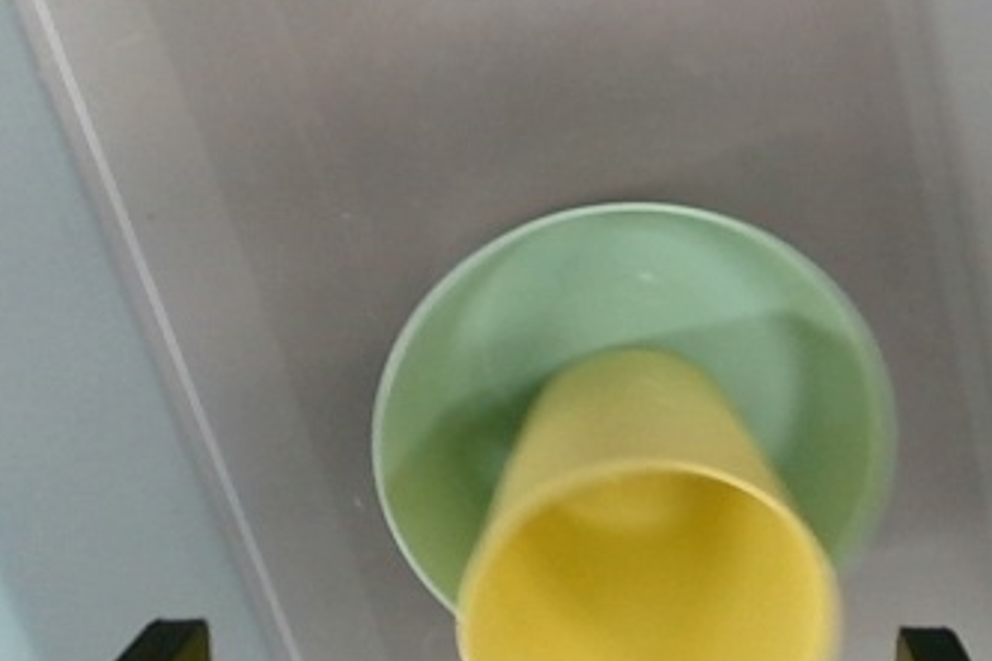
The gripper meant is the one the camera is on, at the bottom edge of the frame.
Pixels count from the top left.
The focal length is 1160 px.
Along the gripper's pointing direction, would the cup located at <647, 608> lie beyond a 5 cm advance?
(1) No
(2) Yes
2
In this picture, the cup located at <647, 608> is left of the gripper or right?
(1) left
(2) right
2
